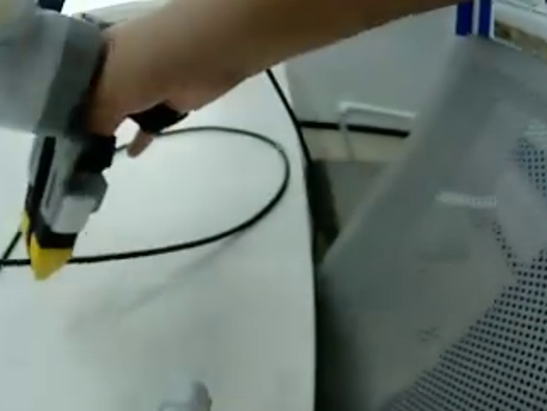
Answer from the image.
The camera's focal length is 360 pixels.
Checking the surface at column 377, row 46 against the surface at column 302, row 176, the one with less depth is the surface at column 302, row 176.
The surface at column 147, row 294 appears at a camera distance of twenty-eight centimetres.
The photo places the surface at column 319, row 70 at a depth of two hundred four centimetres.
